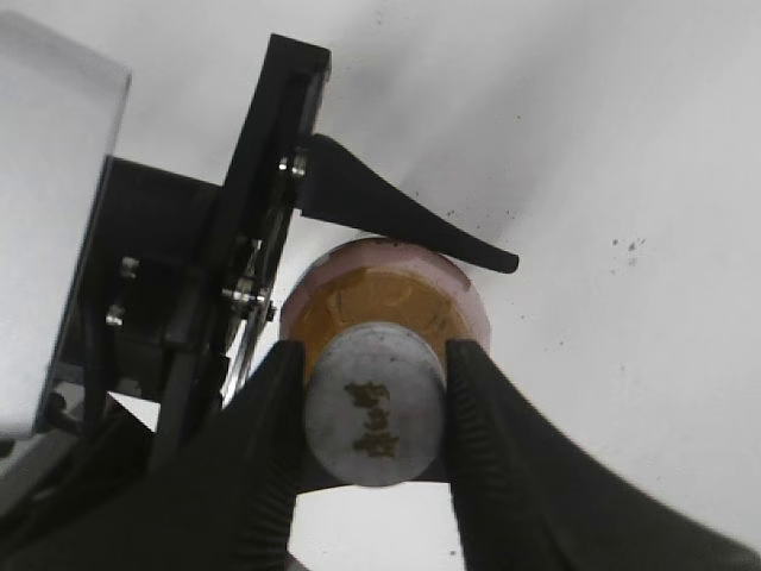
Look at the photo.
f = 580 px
The straight-line distance between the gripper tips and the light-grey cap located at column 372, row 406 is 0.011 m.
